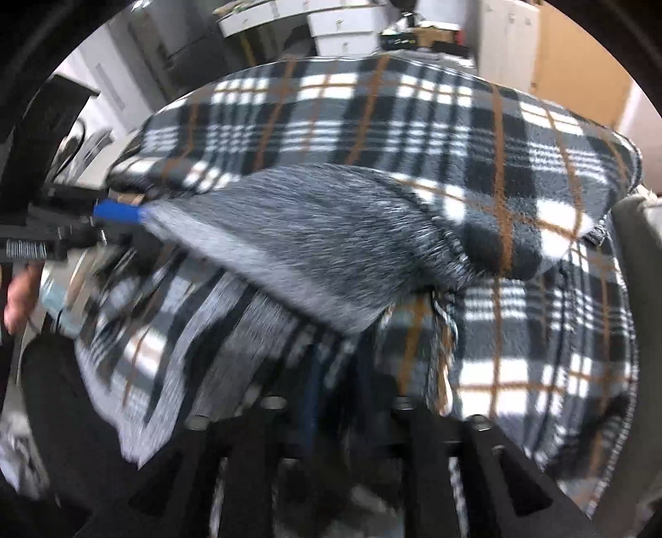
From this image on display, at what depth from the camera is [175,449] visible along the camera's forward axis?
0.163ft

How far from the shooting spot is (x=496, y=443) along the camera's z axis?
5.3cm

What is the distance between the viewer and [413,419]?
0.223ft

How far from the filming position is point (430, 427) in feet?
0.208

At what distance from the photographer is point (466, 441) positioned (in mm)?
59

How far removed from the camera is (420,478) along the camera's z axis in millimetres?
44
